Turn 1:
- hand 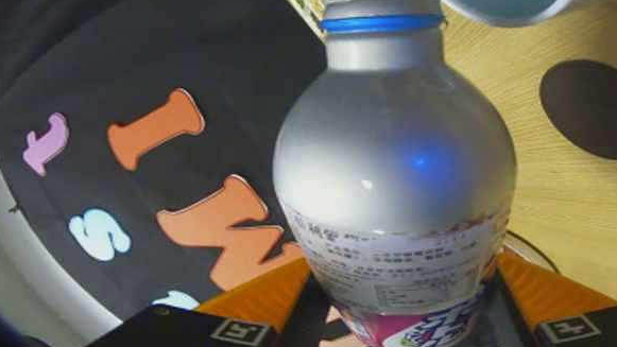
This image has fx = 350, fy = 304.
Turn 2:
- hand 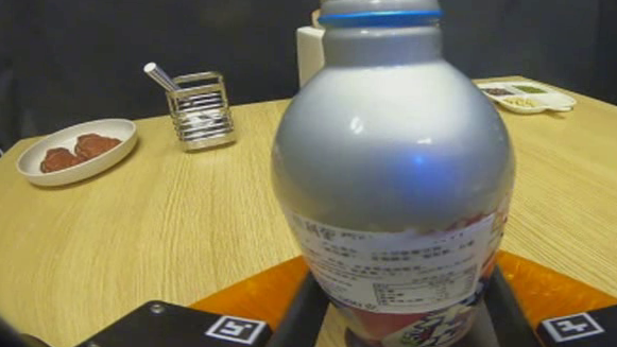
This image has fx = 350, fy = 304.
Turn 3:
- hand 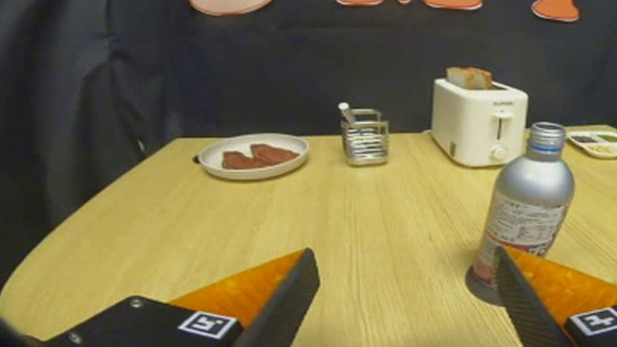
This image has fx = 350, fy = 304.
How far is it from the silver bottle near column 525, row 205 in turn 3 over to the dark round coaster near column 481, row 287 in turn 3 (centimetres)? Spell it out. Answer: ten centimetres
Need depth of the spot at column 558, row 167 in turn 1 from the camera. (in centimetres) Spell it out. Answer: twenty-two centimetres
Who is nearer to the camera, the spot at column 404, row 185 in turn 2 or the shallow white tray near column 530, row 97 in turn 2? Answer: the spot at column 404, row 185 in turn 2
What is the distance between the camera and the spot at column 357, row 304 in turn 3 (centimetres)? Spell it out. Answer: twenty-eight centimetres
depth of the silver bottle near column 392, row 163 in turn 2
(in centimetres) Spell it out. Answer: seven centimetres
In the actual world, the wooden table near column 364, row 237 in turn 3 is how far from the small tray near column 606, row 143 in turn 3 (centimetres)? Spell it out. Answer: fifty-nine centimetres
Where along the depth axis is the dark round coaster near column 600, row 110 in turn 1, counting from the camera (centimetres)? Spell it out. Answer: fifteen centimetres
